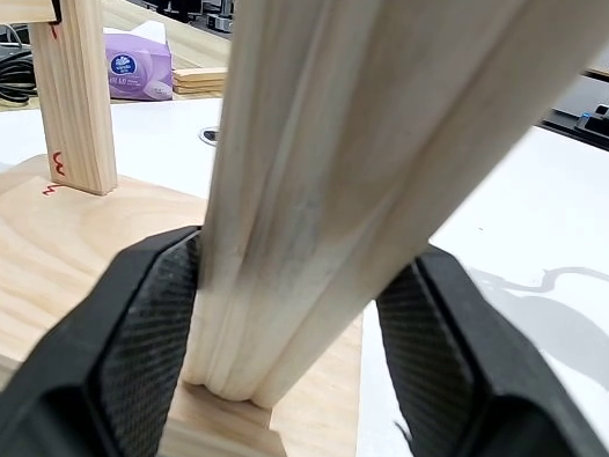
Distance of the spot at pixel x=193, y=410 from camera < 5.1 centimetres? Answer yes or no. no
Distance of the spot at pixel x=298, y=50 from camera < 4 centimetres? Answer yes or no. no
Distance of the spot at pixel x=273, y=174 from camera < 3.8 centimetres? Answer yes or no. no
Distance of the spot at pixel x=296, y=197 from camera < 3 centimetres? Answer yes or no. no
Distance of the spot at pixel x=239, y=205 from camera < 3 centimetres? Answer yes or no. no
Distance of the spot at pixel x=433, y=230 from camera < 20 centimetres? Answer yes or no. yes
